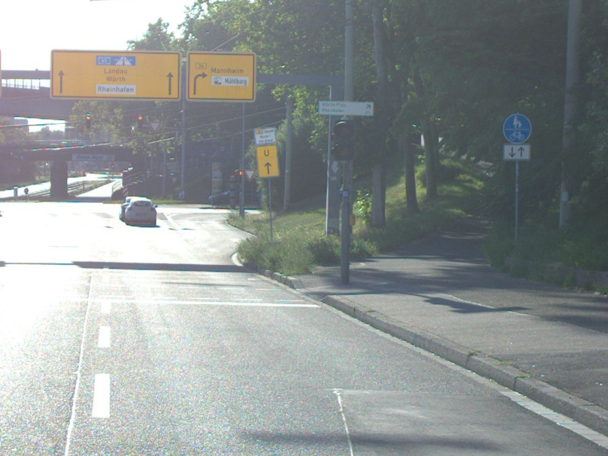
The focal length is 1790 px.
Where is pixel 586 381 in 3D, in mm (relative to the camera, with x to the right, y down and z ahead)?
(2327, 1256, 14849)

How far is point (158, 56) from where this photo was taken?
61.7m

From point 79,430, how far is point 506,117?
2672 cm

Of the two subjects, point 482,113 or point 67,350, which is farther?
point 482,113

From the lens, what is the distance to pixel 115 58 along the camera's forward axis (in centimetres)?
6162

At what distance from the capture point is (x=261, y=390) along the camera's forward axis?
567 inches

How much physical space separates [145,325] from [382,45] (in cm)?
5281

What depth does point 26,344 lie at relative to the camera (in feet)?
59.7

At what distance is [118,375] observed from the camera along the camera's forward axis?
15328 mm

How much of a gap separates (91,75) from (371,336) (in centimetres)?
4188

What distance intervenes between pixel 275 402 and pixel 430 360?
460cm

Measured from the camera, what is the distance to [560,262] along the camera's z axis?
31.2 m

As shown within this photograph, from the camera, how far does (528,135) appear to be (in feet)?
120

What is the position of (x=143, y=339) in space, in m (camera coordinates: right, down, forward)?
(-1.75, 1.21, 19.49)

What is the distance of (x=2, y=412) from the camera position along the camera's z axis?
40.5 ft

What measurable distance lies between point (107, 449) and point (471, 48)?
28568 millimetres

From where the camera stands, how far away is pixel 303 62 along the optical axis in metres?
73.0

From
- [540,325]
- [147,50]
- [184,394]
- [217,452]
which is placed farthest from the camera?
[147,50]

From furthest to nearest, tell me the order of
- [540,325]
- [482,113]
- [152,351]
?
[482,113], [540,325], [152,351]

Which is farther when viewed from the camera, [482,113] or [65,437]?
[482,113]

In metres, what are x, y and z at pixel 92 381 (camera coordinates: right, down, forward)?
(-1.75, 1.26, 14.79)

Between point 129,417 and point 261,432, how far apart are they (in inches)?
41.3

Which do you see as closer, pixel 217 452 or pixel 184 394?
pixel 217 452
